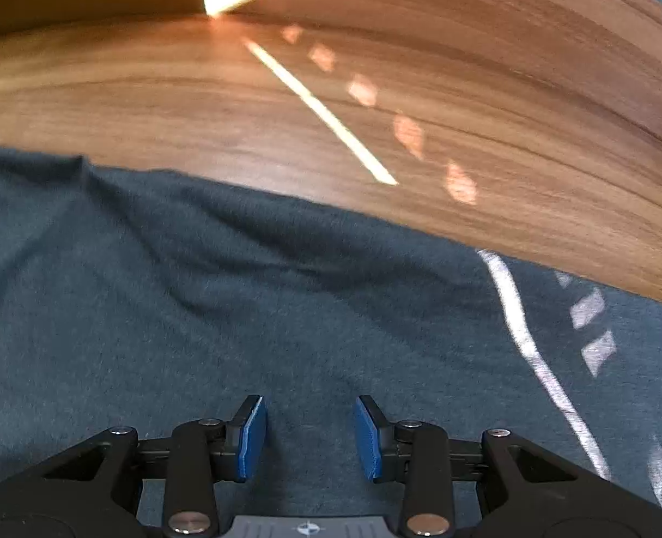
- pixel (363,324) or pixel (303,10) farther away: pixel (303,10)
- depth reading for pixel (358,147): 0.255 metres
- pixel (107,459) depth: 0.067 metres
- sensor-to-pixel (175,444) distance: 0.078 metres
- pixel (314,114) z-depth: 0.263 metres
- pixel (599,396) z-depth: 0.187 metres
